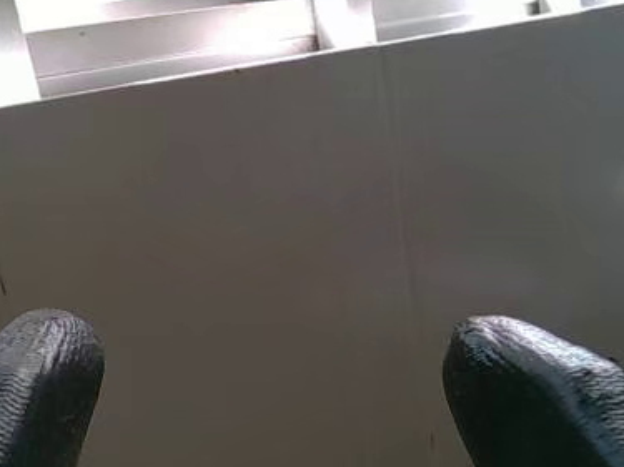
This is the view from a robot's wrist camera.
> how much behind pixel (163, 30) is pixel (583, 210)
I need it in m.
Roughly 0.073 metres.
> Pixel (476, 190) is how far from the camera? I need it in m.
That's 0.395 metres.
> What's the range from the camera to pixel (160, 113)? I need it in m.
I'd say 0.288 metres.
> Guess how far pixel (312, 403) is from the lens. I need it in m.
Somewhere near 0.352 metres.
